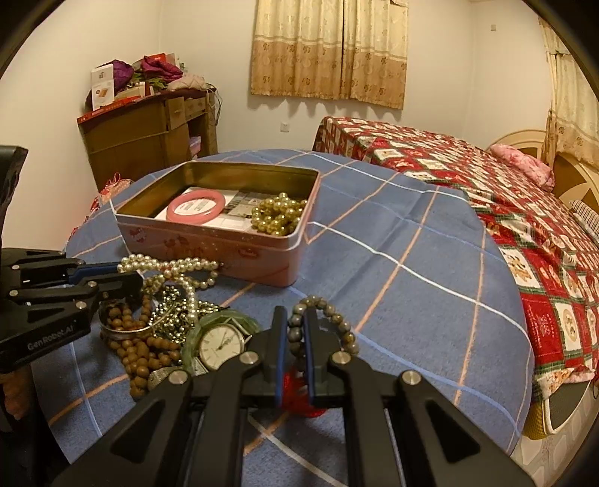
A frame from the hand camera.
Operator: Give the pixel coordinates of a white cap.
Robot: I can't find the white cap in this picture.
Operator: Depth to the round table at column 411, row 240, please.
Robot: 0.238m
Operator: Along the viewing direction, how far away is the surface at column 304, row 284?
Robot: 0.188m
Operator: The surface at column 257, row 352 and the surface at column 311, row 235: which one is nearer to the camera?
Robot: the surface at column 257, row 352
